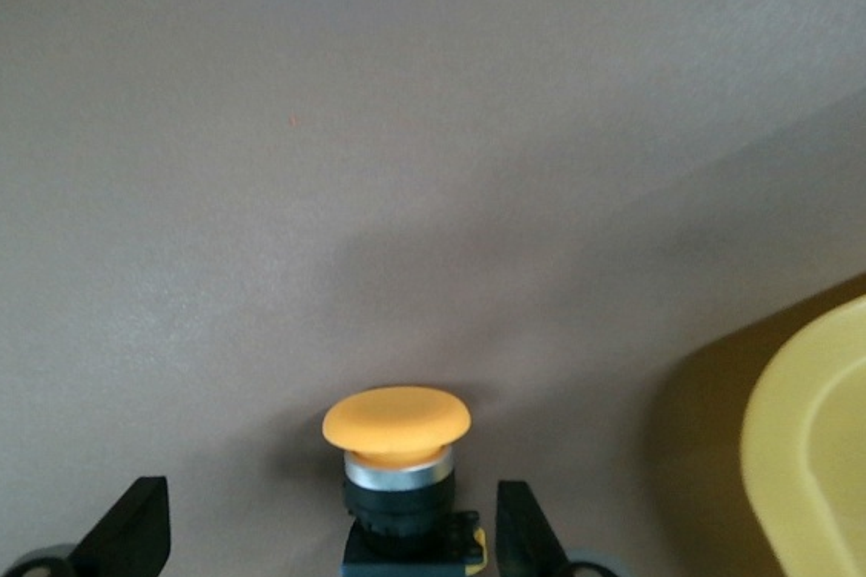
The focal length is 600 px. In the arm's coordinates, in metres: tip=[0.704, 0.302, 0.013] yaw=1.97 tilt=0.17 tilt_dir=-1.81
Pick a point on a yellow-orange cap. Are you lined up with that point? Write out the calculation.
Yellow-orange cap: at (393, 425)
Going straight down, the gripper lands at: (339, 497)
Offset right in the image ≈ 0.016 m
Offset up in the image ≈ 0.023 m
Image right, in the arm's axes = (cos(yaw), sin(yaw)) = (cos(1.97), sin(1.97)) = (-0.389, 0.921)
Image up, in the arm's axes = (-sin(yaw), cos(yaw)) = (-0.921, -0.389)
Move = offset right * image right + offset up * image up = 0.016 * (-0.389, 0.921) + 0.023 * (-0.921, -0.389) = (-0.027, 0.006) m
Goal = tip + move = (0.704, 0.302) + (-0.027, 0.006) = (0.677, 0.308) m
Length of the move = sqrt((-0.027)^2 + 0.006^2) = 0.028 m
Lined up (within 0.02 m)? 0.028 >= 0.02, so no
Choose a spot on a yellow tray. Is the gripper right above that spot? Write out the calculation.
Yellow tray: at (802, 447)
Going straight down, the gripper lands at: (339, 497)
Offset right in the image ≈ 0.112 m
Offset up in the image ≈ 0.020 m
Image right, in the arm's axes = (cos(yaw), sin(yaw)) = (cos(1.97), sin(1.97)) = (-0.389, 0.921)
Image up, in the arm's axes = (-sin(yaw), cos(yaw)) = (-0.921, -0.389)
Move = offset right * image right + offset up * image up = 0.112 * (-0.389, 0.921) + 0.020 * (-0.921, -0.389) = (-0.062, 0.095) m
Goal = tip + move = (0.704, 0.302) + (-0.062, 0.095) = (0.642, 0.397) m
Length of the move = sqrt((-0.062)^2 + 0.095^2) = 0.113 m
Lined up (within 0.02 m)? 0.113 >= 0.02, so no
